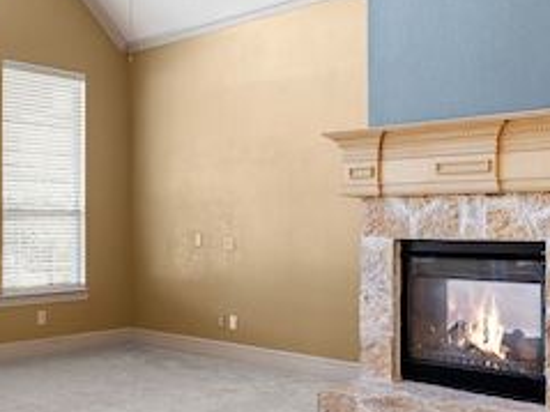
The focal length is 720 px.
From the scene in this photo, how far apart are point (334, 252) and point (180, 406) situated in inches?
71.3

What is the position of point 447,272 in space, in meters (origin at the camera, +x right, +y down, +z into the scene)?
(1.07, 0.43, 4.71)

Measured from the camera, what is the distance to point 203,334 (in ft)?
22.0

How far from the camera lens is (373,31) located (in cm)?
495

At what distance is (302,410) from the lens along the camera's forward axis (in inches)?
186

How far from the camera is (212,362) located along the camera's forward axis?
634cm

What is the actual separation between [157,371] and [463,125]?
10.3ft

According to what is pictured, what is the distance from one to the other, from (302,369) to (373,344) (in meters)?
1.26

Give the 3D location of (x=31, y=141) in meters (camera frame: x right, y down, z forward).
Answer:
(-2.26, -0.59, 6.50)

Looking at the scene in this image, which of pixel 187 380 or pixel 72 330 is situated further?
pixel 72 330

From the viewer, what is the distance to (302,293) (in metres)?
6.01

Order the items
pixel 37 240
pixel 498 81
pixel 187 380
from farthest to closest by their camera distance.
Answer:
pixel 37 240
pixel 187 380
pixel 498 81

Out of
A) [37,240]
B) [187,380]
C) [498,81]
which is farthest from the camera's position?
[37,240]

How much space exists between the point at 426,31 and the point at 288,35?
1.71m

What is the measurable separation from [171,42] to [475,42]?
11.2 ft

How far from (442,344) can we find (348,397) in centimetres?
73

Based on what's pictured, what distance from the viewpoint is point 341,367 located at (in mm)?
5738

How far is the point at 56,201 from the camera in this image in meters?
6.72

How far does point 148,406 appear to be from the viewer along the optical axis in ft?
15.6

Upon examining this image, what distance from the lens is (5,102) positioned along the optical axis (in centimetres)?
627

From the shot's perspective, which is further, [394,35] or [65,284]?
[65,284]

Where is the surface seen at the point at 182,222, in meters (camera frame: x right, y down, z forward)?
(-0.91, 0.16, 6.94)

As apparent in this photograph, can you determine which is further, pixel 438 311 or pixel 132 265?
pixel 132 265
